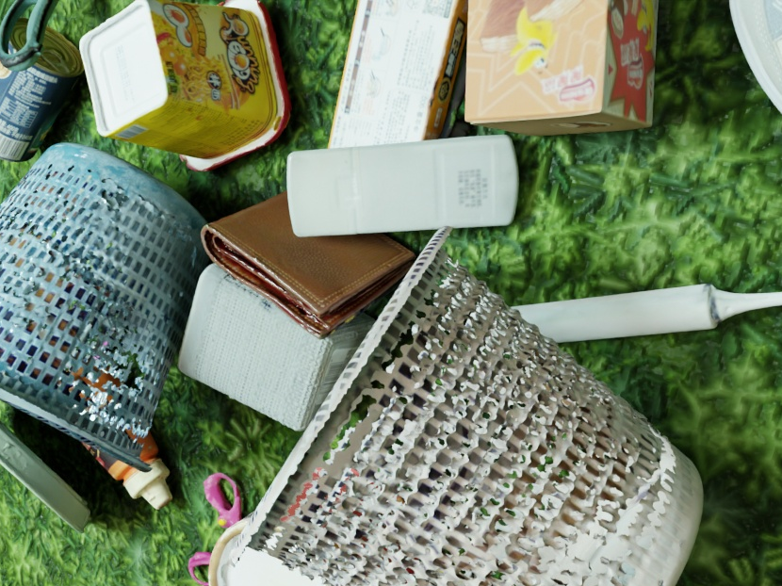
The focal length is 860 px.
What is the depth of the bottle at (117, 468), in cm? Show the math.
Edges: (75, 371), (160, 508)
True size ≈ 14.6 cm
Size in the image = √((160 - 75)² + (508 - 371)²) = 161 px
Distance = focal length × true size / size in the image = 860 × 14.6 / 161 = 78.0 cm
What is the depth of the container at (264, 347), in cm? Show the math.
Edges: (190, 307), (349, 360)
True size ≈ 12.4 cm
Size in the image = √((349 - 190)² + (360 - 307)²) = 168 px
Distance = focal length × true size / size in the image = 860 × 12.4 / 168 = 63.5 cm
